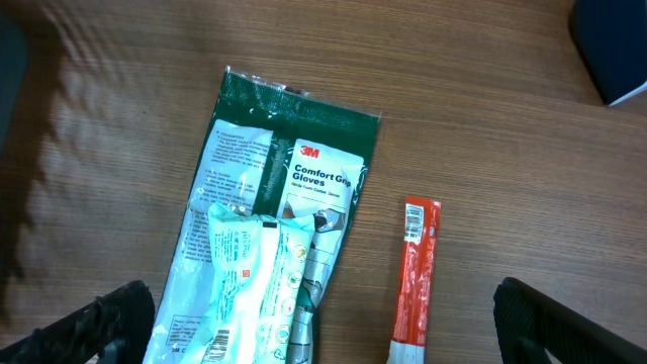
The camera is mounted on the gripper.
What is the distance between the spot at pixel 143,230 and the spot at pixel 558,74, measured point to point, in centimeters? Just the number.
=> 41.7
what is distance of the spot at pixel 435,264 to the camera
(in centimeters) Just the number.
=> 29.0
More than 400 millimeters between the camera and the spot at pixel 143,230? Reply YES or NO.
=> NO
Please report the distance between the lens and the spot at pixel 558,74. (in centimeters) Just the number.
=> 32.9
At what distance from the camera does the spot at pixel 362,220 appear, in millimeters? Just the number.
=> 287
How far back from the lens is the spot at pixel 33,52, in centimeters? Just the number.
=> 27.2
